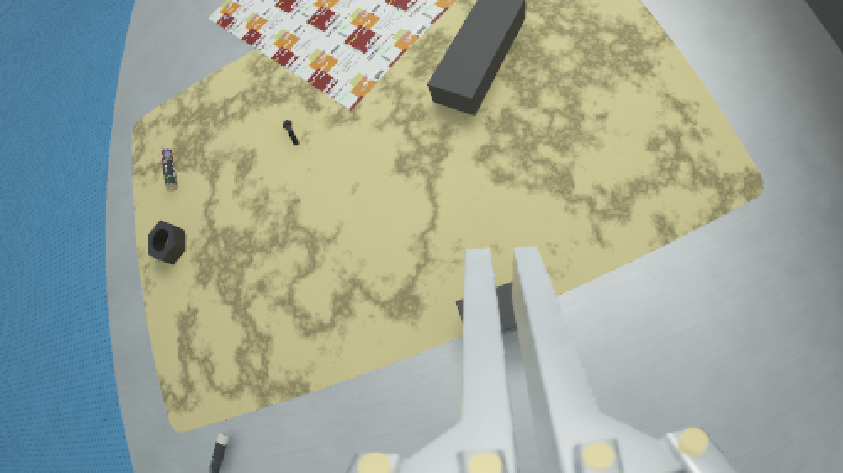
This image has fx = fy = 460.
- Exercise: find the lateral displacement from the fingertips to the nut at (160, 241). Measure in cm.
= 32.1 to the left
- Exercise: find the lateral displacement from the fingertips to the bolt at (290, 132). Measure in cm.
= 17.4 to the left
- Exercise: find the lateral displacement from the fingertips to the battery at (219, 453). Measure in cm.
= 22.7 to the left
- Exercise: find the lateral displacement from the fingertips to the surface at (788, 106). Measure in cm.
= 33.0 to the right
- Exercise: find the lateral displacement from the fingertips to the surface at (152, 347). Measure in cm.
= 32.5 to the left
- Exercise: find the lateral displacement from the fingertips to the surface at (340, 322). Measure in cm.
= 10.9 to the left
